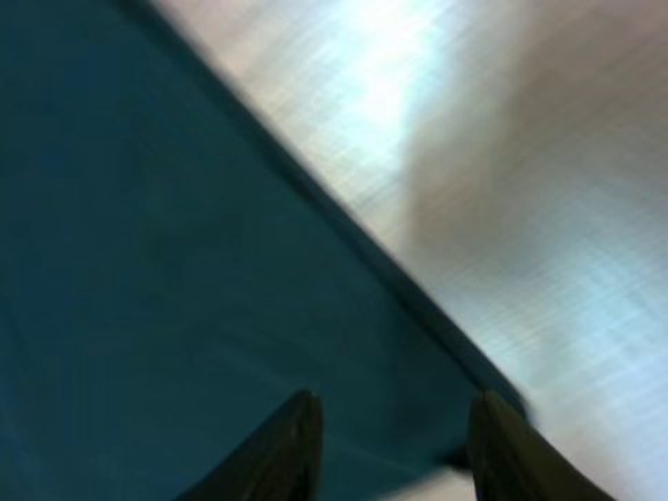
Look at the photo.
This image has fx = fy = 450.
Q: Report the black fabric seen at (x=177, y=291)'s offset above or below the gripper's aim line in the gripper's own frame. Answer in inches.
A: Down by 0.9 in.
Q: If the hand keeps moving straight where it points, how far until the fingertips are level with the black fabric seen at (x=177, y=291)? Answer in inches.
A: 3.5 in.
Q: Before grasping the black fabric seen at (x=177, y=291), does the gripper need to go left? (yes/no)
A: Yes
